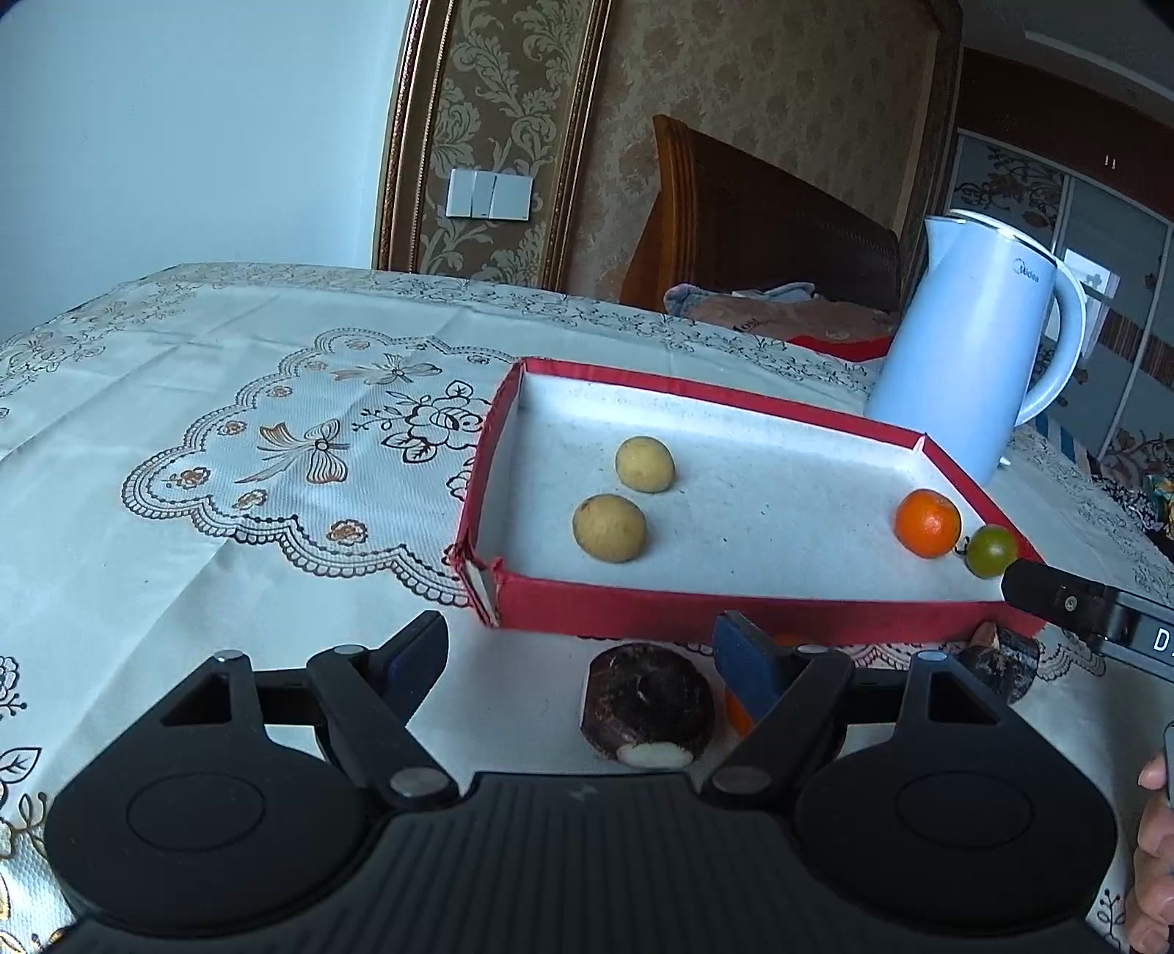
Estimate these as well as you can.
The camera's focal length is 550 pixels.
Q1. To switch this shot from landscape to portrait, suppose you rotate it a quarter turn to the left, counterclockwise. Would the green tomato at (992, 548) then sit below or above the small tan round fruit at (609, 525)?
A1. above

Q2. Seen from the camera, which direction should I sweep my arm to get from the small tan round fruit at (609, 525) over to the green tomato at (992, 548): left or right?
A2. right

